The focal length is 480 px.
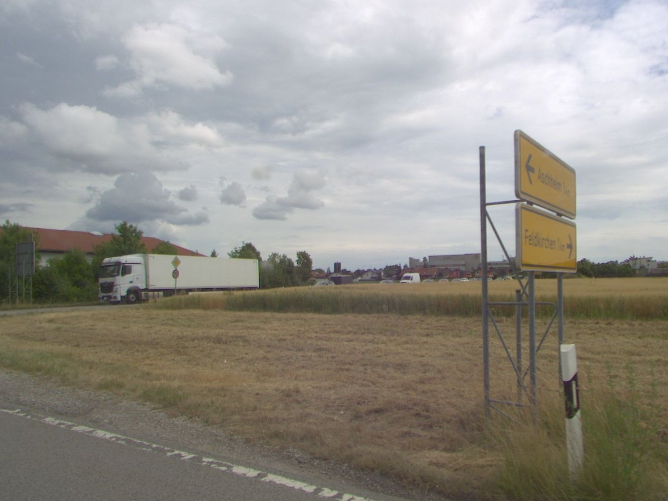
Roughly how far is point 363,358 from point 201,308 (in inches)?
675

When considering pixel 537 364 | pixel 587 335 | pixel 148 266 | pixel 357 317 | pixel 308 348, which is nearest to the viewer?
pixel 537 364

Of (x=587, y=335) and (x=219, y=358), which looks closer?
(x=219, y=358)

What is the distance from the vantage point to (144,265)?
137ft

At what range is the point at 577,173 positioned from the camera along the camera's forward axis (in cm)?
583

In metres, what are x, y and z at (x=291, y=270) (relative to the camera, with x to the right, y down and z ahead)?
(-6.62, 3.05, 77.94)

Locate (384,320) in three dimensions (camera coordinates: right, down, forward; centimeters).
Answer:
(191, 252, 1794)

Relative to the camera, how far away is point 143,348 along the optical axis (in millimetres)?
11689

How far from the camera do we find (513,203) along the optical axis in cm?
469

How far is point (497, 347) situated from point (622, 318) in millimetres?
8899

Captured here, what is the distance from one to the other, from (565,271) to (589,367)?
158 inches

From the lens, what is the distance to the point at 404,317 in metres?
18.9

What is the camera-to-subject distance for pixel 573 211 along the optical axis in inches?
224

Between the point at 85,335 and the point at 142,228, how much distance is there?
4407 centimetres

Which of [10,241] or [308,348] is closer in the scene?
[308,348]

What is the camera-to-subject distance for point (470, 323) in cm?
1638

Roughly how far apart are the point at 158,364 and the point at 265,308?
14.6m

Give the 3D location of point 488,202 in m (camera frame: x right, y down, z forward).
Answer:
(1.63, -0.49, 4.97)

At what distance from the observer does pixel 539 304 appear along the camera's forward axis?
18671 mm

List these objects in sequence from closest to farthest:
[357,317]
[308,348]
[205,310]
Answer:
[308,348]
[357,317]
[205,310]

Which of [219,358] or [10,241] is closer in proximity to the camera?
[219,358]

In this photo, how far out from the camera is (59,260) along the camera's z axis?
52.9m

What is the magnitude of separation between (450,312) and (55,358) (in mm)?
14469
